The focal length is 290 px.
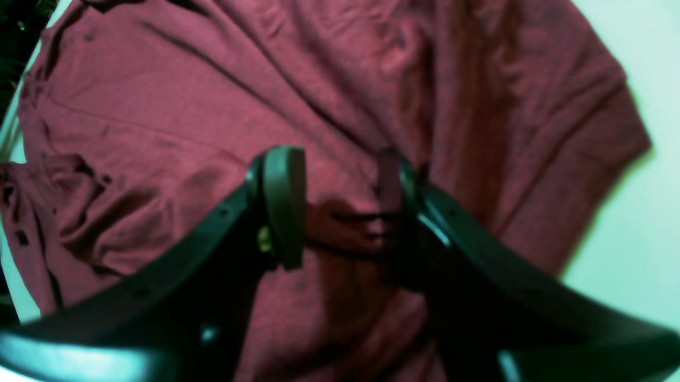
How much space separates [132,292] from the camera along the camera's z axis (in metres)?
0.055

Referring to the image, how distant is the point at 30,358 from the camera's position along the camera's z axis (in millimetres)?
40

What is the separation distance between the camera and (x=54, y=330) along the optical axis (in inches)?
1.73

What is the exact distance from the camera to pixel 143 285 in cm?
5.7

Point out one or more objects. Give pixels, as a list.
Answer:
- table (638,224)

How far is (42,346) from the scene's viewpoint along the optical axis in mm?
41

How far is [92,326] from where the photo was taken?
45mm
